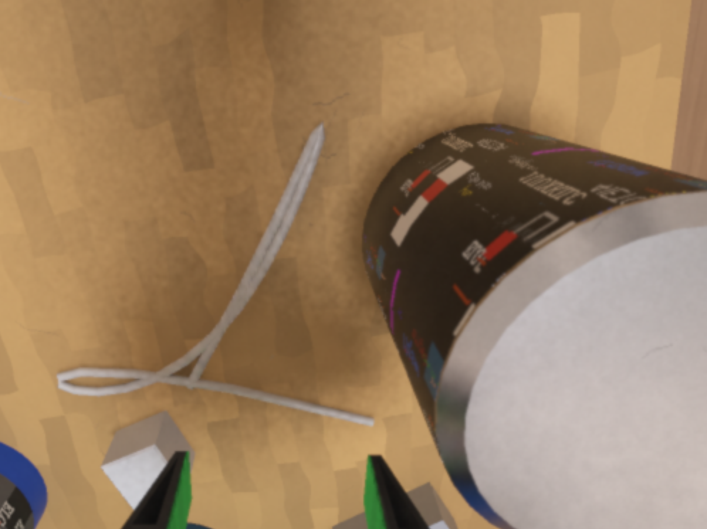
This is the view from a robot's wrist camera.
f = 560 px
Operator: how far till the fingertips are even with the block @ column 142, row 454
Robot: approximately 5.5 cm
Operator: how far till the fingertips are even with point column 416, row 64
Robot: approximately 7.8 cm
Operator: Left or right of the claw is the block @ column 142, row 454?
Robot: left
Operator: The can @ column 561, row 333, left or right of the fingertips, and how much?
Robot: 4.5 cm to the right
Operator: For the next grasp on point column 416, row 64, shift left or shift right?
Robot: right
